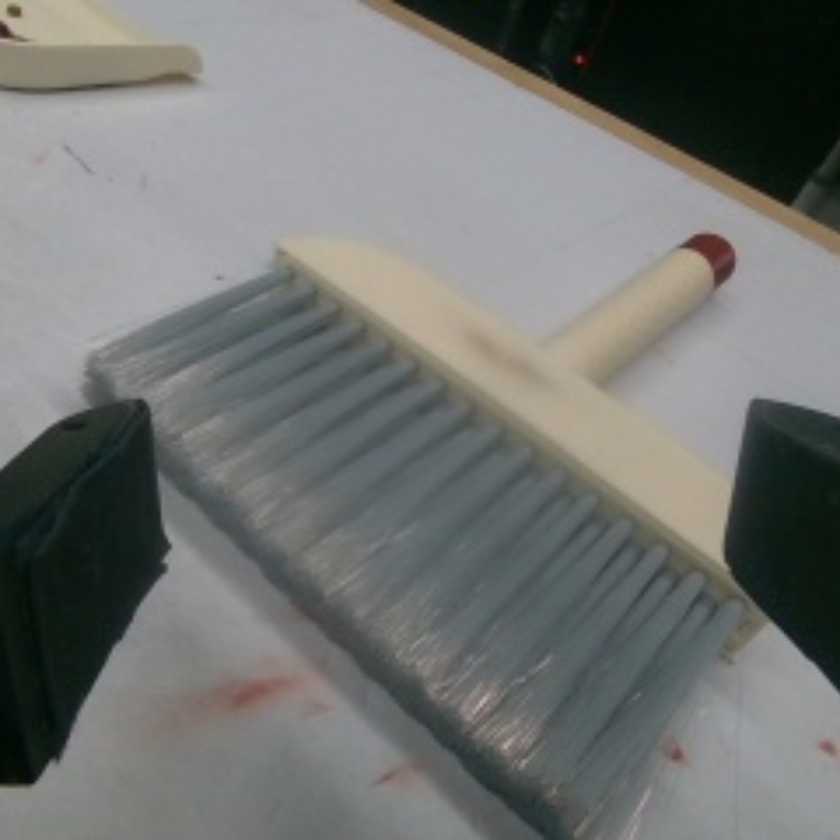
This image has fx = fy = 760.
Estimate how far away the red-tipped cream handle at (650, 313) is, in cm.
26.5
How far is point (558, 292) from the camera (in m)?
0.285
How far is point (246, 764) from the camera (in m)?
0.134
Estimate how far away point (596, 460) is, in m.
0.181
